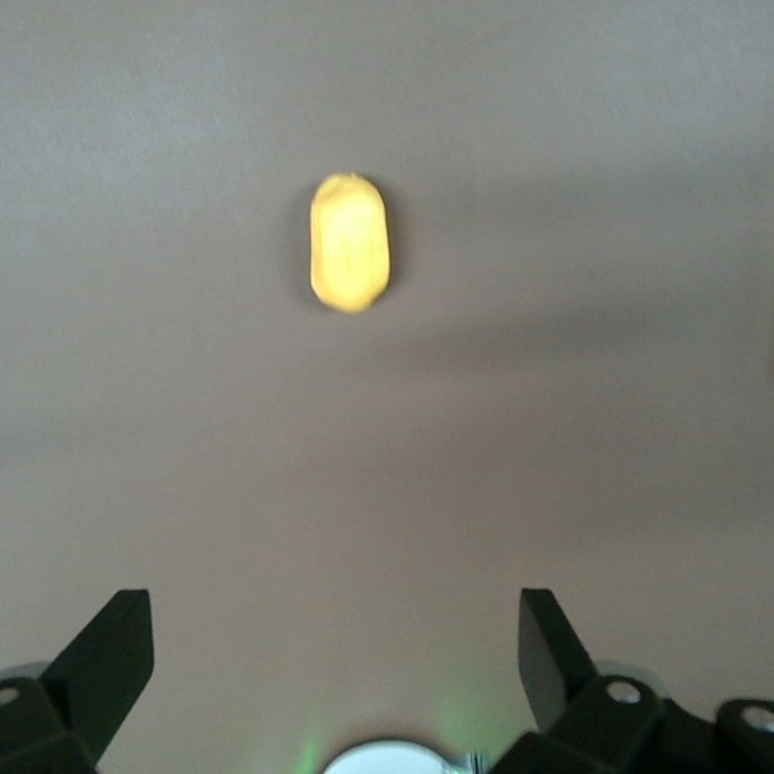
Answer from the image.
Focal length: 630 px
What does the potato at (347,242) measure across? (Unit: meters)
Width-wise, the potato at (347,242) comes in at 0.052 m.
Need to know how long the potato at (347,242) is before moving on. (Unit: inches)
Physically, the potato at (347,242) is about 3.6 in in length.
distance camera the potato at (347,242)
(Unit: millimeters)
In this image, the depth of the potato at (347,242) is roughly 403 mm.
